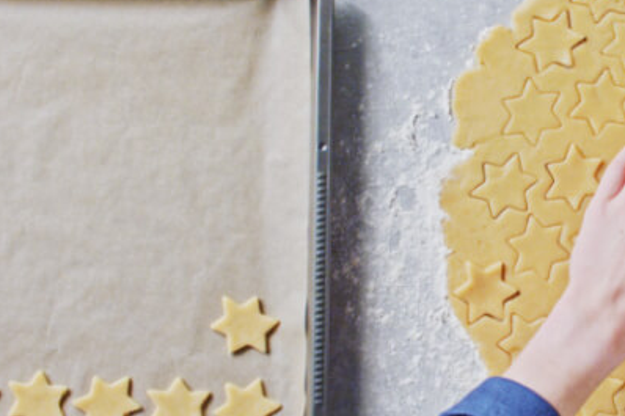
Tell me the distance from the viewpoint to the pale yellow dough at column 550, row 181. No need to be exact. Approximately 38 inches.
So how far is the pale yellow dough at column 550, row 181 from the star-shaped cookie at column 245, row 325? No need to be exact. Straight line: 10 inches.
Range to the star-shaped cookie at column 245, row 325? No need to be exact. 38 inches from the camera.
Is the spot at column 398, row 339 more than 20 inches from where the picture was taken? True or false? True.
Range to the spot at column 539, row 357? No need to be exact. I'd say 36 inches.
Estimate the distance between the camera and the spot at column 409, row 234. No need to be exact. Maybe 39 inches.
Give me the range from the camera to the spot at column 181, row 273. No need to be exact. About 38 inches.
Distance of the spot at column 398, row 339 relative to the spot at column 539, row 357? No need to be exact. Roughly 5 inches in a straight line.
